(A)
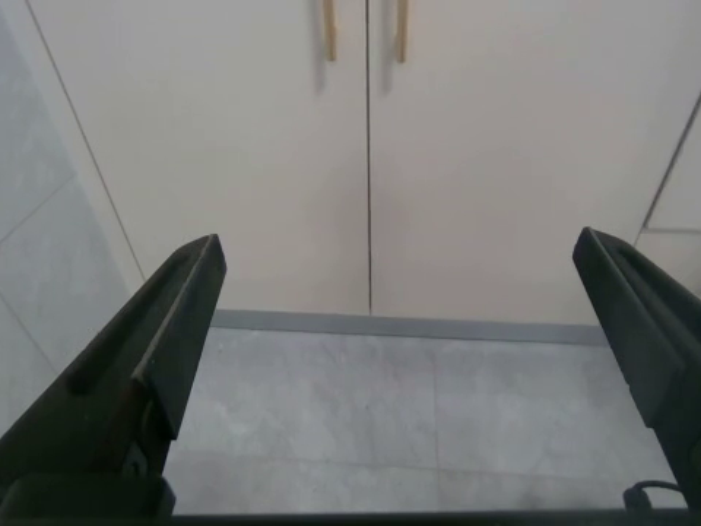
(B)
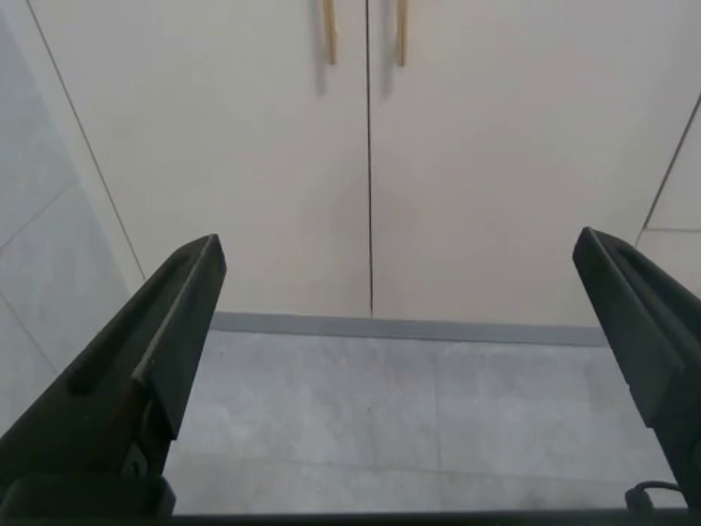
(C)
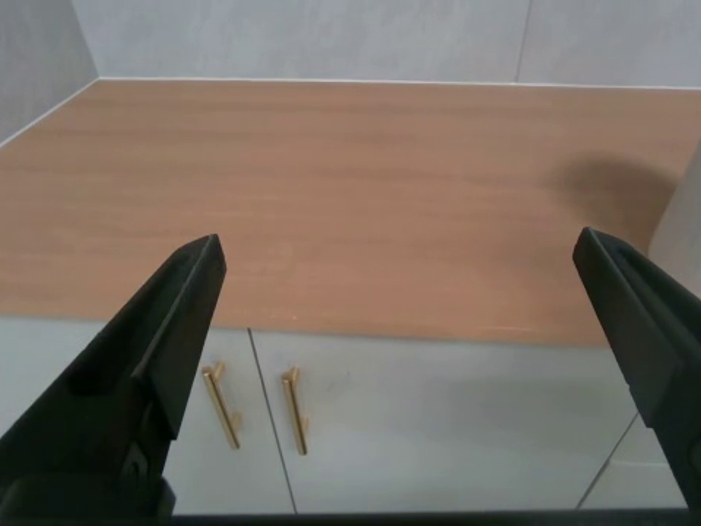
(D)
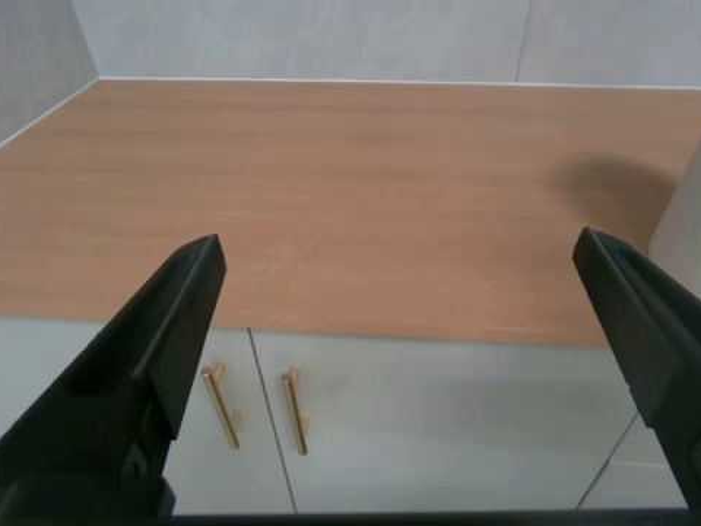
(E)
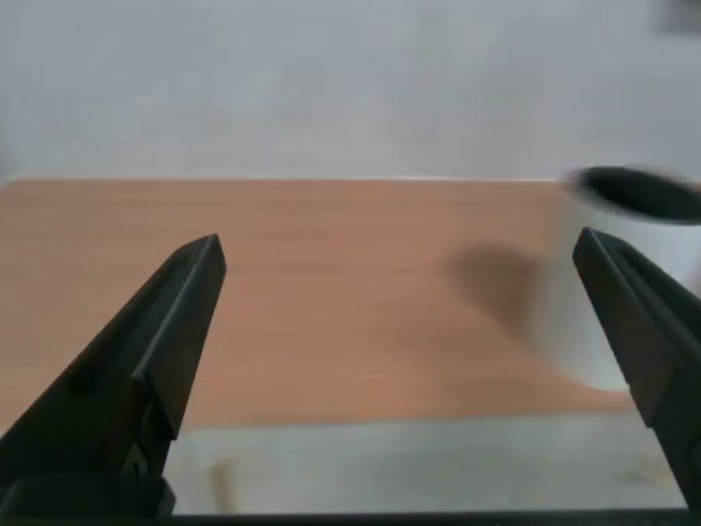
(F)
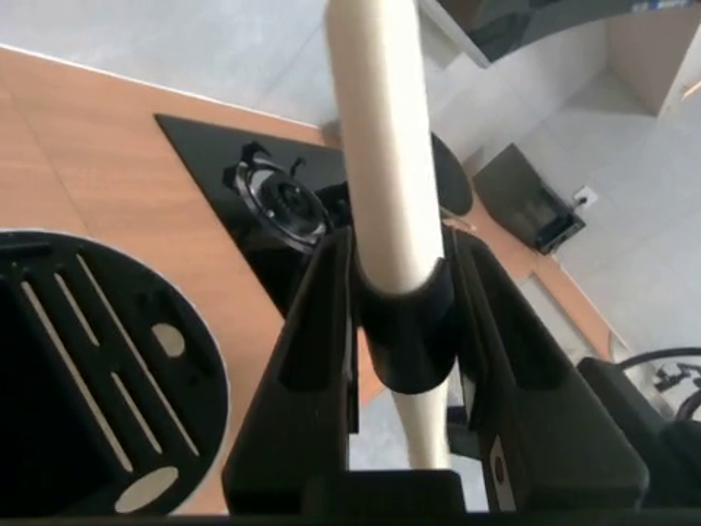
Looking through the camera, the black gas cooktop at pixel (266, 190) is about 65.5 centimetres away.
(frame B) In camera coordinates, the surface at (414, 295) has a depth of 86.1 centimetres.
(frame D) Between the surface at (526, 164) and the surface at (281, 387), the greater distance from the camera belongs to the surface at (526, 164).
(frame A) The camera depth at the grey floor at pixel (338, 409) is 88.1 centimetres.
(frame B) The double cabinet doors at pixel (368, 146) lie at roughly 67.1 centimetres from the camera.
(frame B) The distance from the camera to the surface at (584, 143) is 64.0 centimetres.
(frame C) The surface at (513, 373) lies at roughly 46.1 centimetres from the camera.
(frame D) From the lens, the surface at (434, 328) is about 41.1 centimetres away.
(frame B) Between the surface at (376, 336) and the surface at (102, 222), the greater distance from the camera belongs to the surface at (376, 336).
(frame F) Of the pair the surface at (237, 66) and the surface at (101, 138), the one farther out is the surface at (237, 66).
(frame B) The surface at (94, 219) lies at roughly 77.3 centimetres from the camera.
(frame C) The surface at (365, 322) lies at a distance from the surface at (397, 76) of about 61.3 centimetres.
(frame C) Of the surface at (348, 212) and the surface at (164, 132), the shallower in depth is the surface at (348, 212).
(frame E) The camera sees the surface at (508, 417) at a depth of 50.0 centimetres.
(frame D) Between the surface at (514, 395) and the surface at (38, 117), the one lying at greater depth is the surface at (38, 117).
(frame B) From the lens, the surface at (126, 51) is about 60.8 centimetres away.
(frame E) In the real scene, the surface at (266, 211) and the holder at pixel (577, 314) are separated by 55.2 centimetres, point to point.
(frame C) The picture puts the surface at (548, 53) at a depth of 82.8 centimetres.
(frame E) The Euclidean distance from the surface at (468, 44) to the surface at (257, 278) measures 58.9 centimetres.
